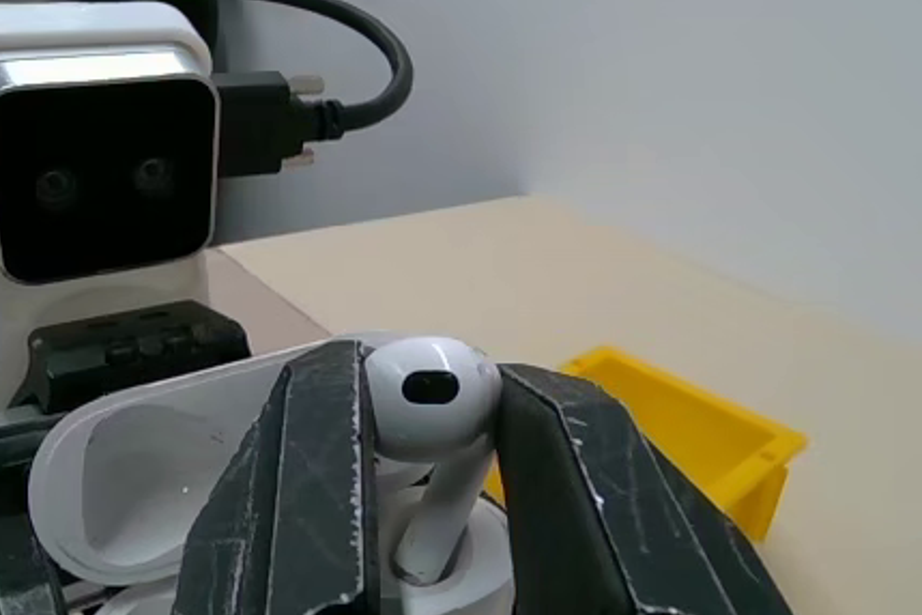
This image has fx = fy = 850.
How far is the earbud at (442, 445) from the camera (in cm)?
10.3
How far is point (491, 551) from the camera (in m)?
0.106
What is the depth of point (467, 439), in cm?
9.5
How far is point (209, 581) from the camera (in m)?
0.062
